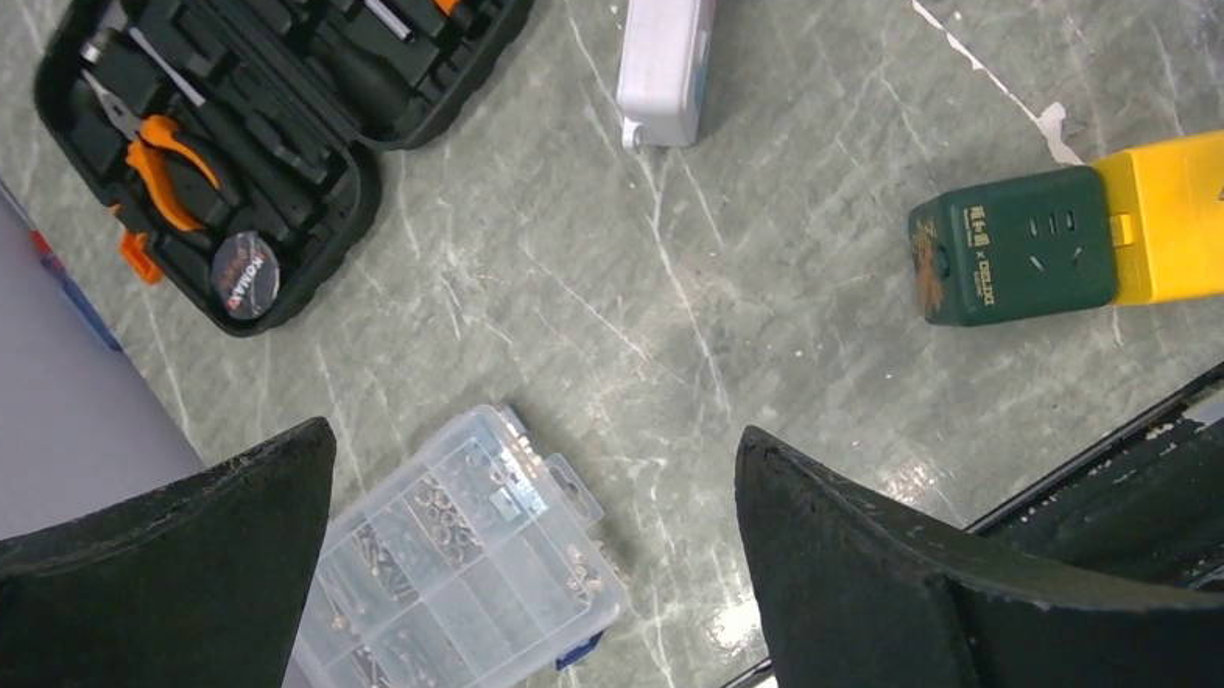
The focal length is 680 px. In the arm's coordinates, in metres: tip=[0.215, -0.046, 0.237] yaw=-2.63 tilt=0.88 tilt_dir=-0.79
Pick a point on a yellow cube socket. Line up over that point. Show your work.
Yellow cube socket: pixel (1162, 175)
Where the gripper would land: (679, 372)
Error right in the image ≈ 0.184 m
Error up in the image ≈ 0.083 m
Image right, in the arm's axes = (cos(yaw), sin(yaw)) = (cos(-2.63), sin(-2.63)) = (-0.872, -0.490)
Image up, in the arm's axes = (-sin(yaw), cos(yaw)) = (0.490, -0.872)
Move = error right · image right + error up · image up = 0.184 · (-0.872, -0.490) + 0.083 · (0.490, -0.872) = (-0.120, -0.163) m
Target = tip + move = (0.215, -0.046) + (-0.120, -0.163) = (0.095, -0.209) m
Distance to move = √((-0.120)² + (-0.163)²) = 0.202 m
Lined up already (within 0.02 m)? 0.202 ≥ 0.02, so no
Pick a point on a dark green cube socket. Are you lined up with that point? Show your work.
Dark green cube socket: pixel (1011, 237)
Where the gripper would land: (679, 372)
Error right in the image ≈ 0.138 m
Error up in the image ≈ 0.062 m
Image right, in the arm's axes = (cos(yaw), sin(yaw)) = (cos(-2.63), sin(-2.63)) = (-0.872, -0.490)
Image up, in the arm's axes = (-sin(yaw), cos(yaw)) = (0.490, -0.872)
Move = error right · image right + error up · image up = 0.138 · (-0.872, -0.490) + 0.062 · (0.490, -0.872) = (-0.090, -0.122) m
Target = tip + move = (0.215, -0.046) + (-0.090, -0.122) = (0.125, -0.168) m
Distance to move = √((-0.090)² + (-0.122)²) = 0.152 m
Lined up (within 0.02 m)? 0.152 ≥ 0.02, so no
